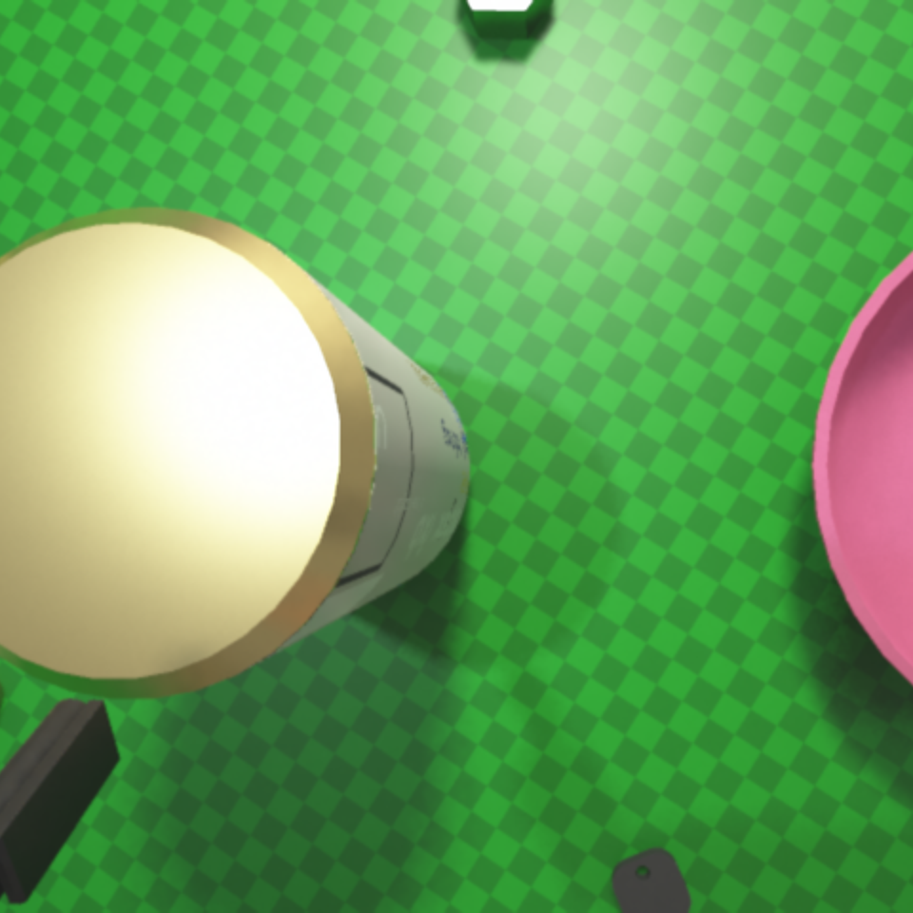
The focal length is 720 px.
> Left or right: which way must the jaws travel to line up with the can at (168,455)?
left
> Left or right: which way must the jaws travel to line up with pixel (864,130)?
right
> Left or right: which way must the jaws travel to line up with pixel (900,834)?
right
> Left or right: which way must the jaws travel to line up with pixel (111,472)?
left
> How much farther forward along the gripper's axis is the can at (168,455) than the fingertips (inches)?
~1.0 in
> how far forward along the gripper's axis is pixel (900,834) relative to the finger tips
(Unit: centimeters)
~7.2 cm
